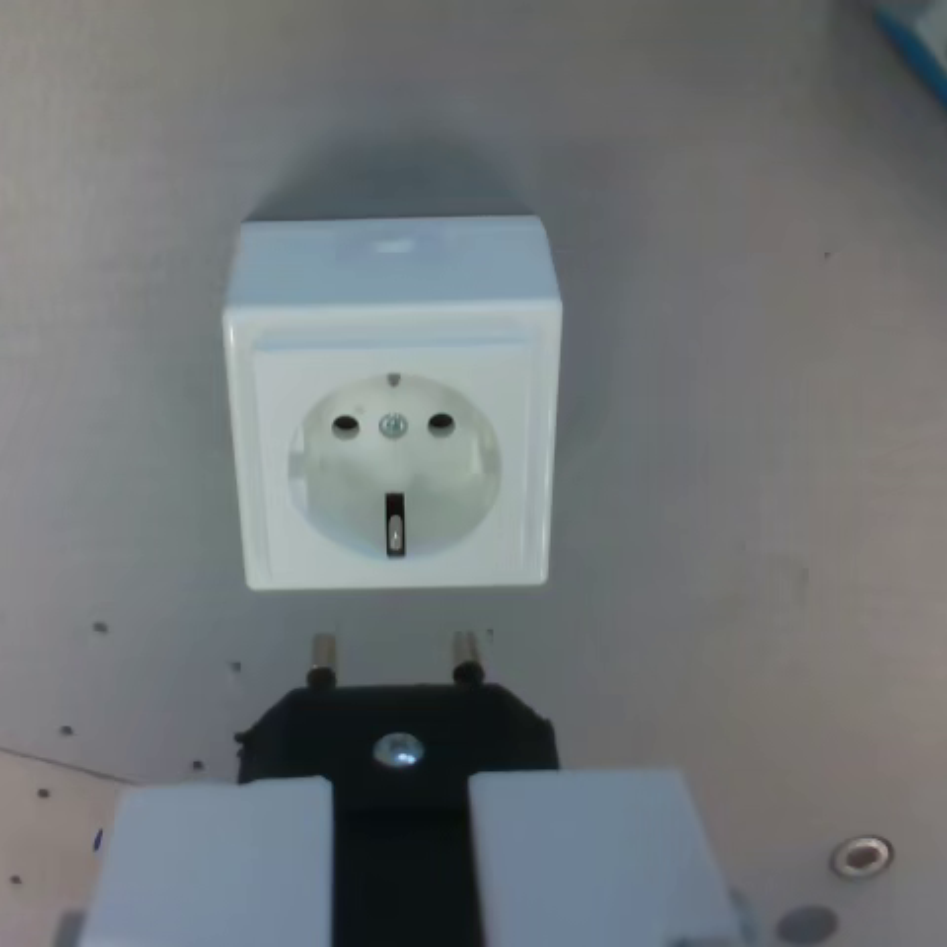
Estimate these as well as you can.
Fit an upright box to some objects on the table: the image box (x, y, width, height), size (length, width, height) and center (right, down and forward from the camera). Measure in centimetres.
1. white power socket: [223, 217, 339, 373], [6.1, 5.9, 4.8], [-1.6, -1.6, 24.3] cm

